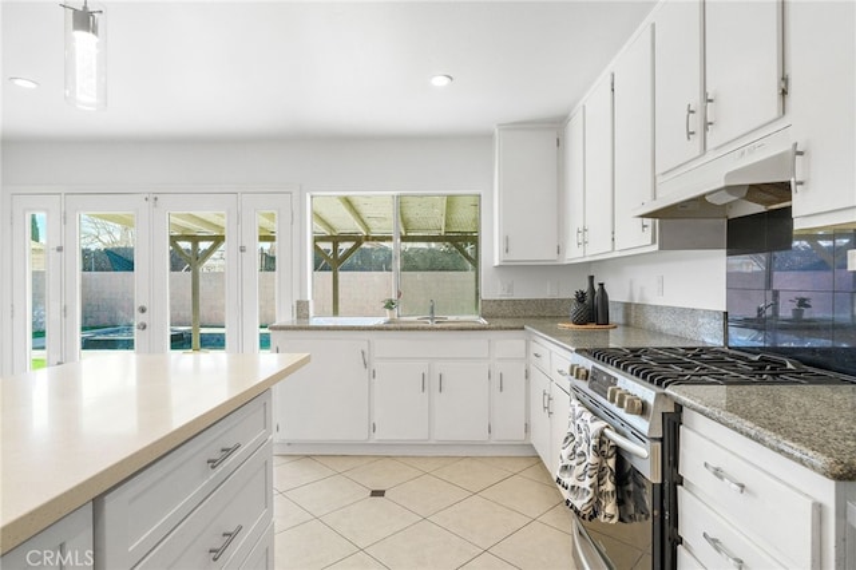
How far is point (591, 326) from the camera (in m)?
2.854
